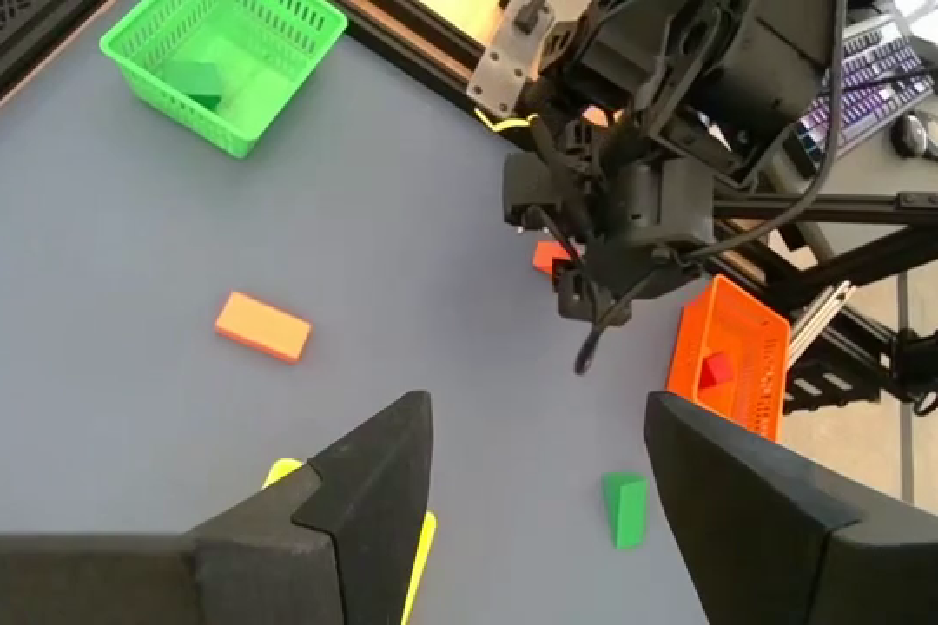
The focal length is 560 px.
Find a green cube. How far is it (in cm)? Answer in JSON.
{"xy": [624, 485], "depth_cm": 50.2}
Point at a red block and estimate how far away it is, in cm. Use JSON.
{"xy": [716, 372], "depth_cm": 58.7}
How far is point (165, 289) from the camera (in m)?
0.403
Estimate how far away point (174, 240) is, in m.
0.416
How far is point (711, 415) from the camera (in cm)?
9.0
